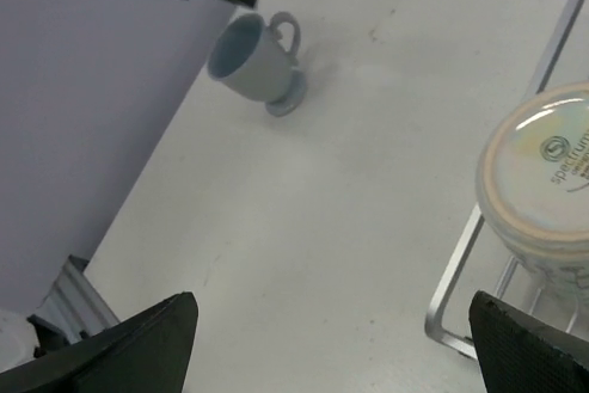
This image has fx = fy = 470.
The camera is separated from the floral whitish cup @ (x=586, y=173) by 20 centimetres.
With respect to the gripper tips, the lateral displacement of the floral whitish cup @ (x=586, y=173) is 11 centimetres to the right.
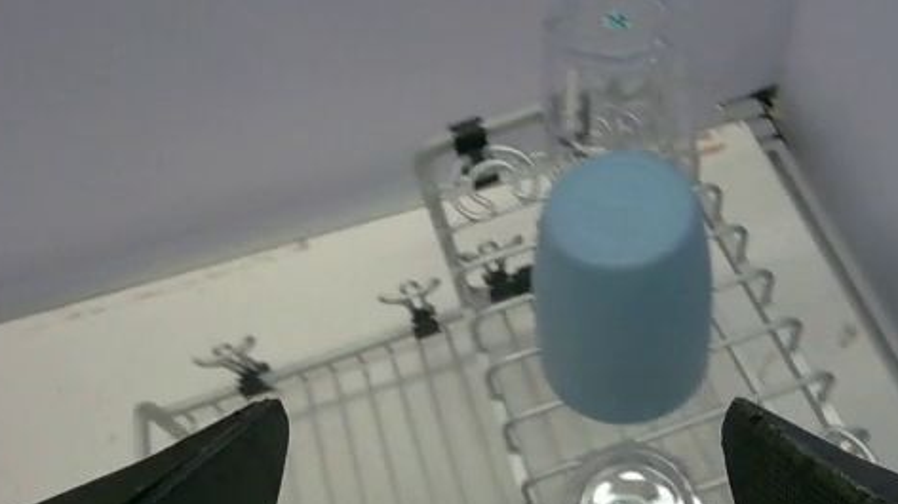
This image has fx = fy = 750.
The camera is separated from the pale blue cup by 25 centimetres.
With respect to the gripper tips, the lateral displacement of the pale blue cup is 4 centimetres to the right.
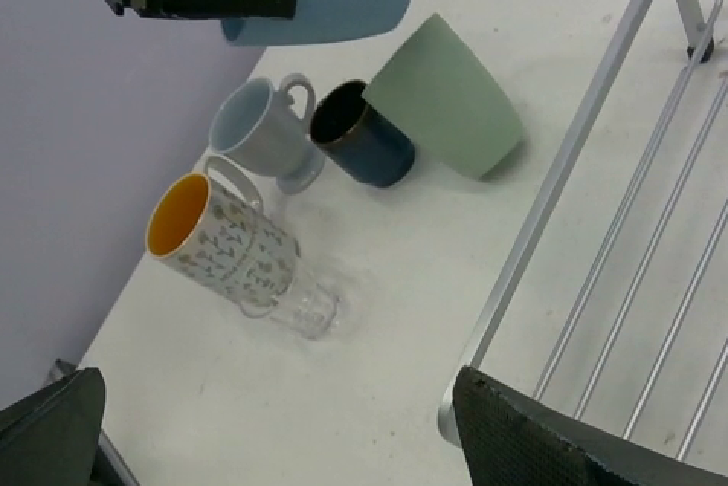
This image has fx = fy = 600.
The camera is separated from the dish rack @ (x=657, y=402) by 32 centimetres.
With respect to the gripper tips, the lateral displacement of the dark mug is 6 centimetres to the right.
